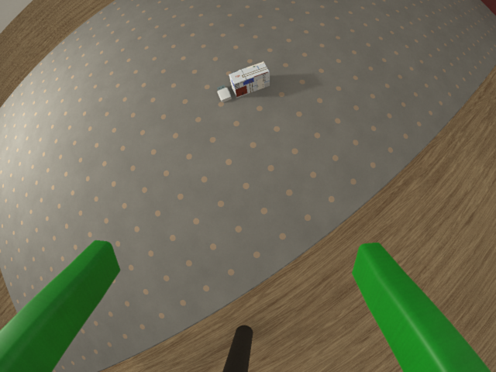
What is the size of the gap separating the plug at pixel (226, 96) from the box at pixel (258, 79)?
8 mm
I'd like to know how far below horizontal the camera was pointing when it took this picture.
79°
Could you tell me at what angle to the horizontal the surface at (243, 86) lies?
90°
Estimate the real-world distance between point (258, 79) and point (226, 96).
62 mm
